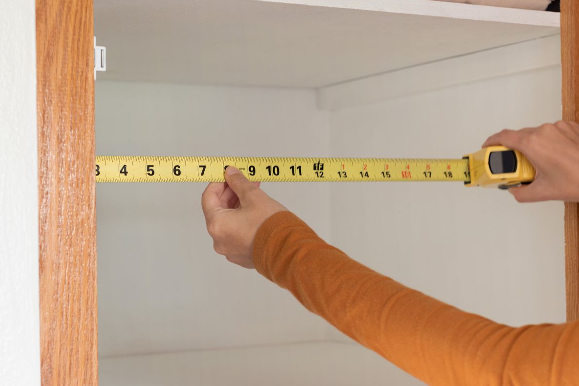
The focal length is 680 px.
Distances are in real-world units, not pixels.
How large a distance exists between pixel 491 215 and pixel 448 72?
0.33 metres

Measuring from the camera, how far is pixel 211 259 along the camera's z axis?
1.81 m

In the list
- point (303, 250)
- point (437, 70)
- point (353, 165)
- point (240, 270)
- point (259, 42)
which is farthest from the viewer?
point (240, 270)

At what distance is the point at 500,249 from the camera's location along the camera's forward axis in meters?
1.49

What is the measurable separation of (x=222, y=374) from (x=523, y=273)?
2.17ft

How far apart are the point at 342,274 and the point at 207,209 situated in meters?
0.25

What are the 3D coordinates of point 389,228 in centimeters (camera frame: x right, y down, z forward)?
(26, 9, 178)

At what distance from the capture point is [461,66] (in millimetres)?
1444

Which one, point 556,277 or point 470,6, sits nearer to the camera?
point 470,6

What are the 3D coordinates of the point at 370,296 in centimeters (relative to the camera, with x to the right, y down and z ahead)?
(8, 10, 67)

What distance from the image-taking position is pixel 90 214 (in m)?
0.78

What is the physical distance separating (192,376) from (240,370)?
0.36ft

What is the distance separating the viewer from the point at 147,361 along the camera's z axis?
1.59m

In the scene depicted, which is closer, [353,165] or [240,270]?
[353,165]

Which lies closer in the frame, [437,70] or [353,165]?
[353,165]

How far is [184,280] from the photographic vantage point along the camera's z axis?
177cm

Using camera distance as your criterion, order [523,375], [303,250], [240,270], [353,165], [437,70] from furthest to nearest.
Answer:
[240,270]
[437,70]
[353,165]
[303,250]
[523,375]

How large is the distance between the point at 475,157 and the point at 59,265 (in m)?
0.63

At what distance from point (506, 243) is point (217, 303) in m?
0.76

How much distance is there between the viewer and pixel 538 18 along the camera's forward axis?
1146 millimetres

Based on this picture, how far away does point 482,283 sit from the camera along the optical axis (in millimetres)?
1532

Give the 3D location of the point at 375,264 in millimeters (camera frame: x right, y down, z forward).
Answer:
(230, 191, 1821)

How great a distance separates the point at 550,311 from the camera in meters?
1.37
